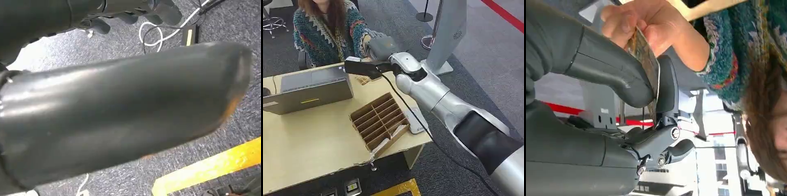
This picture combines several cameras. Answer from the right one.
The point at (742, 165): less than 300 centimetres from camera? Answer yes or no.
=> yes
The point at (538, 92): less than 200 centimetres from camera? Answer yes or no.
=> no
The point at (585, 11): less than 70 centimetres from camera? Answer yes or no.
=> no
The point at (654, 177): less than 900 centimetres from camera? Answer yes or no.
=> yes
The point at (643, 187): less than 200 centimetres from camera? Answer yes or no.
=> no
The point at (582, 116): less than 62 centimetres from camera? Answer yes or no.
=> no
